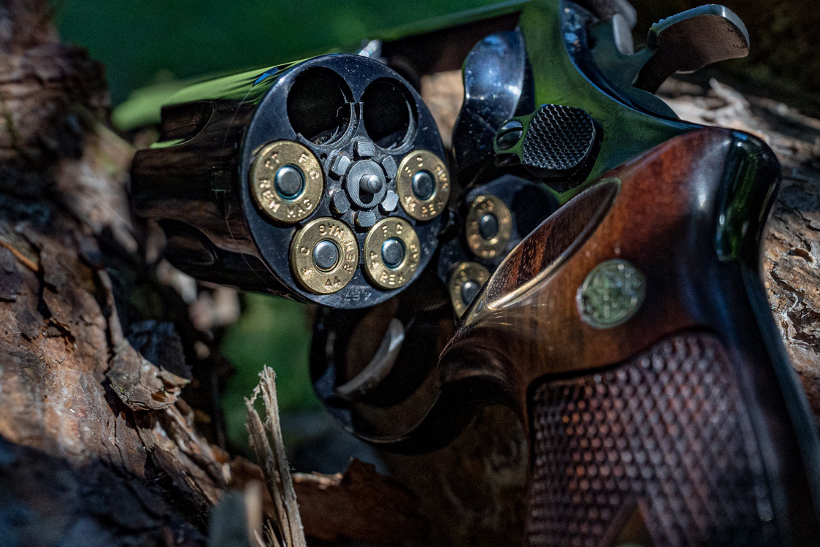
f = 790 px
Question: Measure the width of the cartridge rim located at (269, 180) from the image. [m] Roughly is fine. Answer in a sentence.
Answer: My estimate is 0.01 m.

